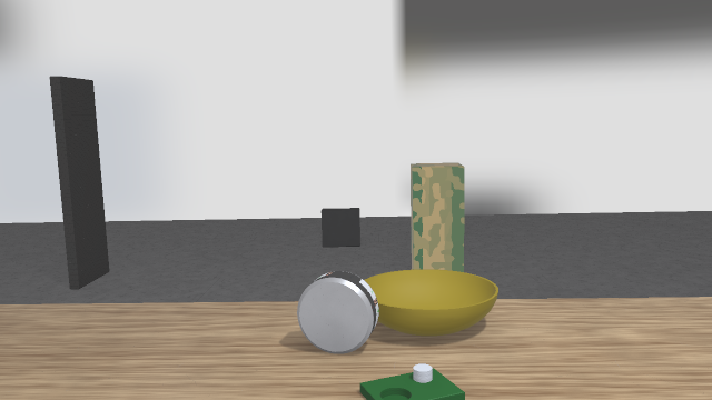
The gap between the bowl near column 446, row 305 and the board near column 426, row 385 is 6.8 centimeters.
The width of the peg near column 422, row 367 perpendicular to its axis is 1.8 centimeters.
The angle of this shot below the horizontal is 8 deg.
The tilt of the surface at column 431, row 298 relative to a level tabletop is 38 deg.
